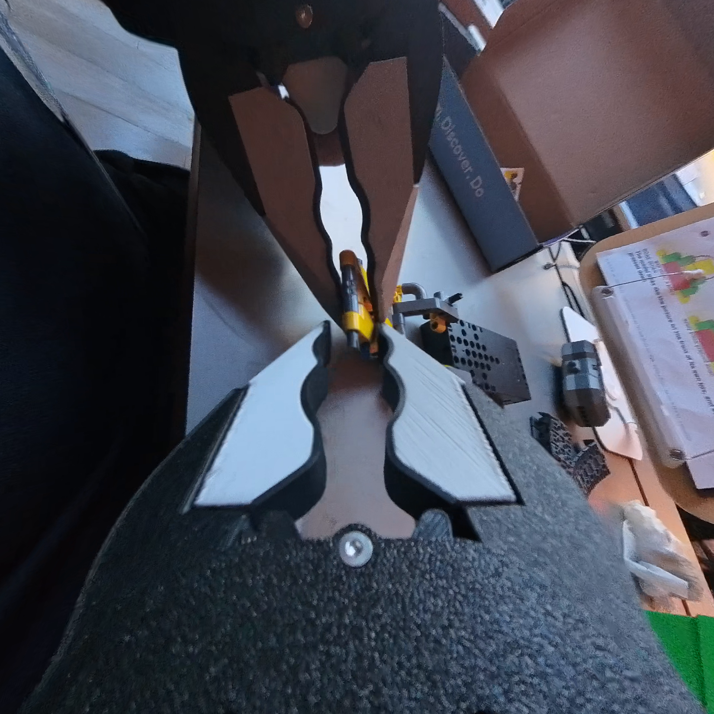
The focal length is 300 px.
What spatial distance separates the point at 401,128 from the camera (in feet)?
0.375

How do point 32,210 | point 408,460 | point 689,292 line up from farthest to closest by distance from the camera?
point 689,292
point 32,210
point 408,460

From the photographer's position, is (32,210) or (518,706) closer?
(518,706)

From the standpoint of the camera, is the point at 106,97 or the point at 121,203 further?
the point at 106,97

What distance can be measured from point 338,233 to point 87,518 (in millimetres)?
206

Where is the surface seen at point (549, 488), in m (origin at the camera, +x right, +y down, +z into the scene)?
(0.042, 0.029, 0.066)

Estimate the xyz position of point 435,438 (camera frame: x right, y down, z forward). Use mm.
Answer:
(20, 21, 78)

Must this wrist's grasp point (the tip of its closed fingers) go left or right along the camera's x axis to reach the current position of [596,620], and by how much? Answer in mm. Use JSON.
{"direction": "right", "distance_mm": 38}

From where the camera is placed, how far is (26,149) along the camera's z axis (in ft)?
0.333

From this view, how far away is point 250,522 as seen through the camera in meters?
0.061

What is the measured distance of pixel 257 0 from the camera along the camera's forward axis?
97 mm

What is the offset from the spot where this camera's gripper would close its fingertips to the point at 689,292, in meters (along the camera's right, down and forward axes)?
(0.381, -0.059, 0.190)

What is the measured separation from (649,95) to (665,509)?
621 mm

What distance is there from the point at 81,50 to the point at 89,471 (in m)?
1.380

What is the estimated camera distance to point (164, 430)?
14.5 centimetres

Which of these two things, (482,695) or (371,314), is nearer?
(482,695)

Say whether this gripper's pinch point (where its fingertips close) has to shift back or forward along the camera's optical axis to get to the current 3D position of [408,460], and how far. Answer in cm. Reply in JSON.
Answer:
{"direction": "back", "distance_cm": 8.1}

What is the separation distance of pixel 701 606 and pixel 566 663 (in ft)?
2.270

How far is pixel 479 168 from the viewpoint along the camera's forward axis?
12.83 inches

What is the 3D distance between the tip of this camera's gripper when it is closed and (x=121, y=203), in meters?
0.140

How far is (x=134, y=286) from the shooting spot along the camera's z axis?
0.145 m

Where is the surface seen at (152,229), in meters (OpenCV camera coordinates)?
(-0.136, -0.084, 0.199)

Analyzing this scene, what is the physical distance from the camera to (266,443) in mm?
76

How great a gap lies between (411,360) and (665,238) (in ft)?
1.491

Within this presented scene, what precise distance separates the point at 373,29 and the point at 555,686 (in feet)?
0.565

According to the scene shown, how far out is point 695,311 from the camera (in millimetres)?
337

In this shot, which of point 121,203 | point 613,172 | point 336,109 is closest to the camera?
point 336,109
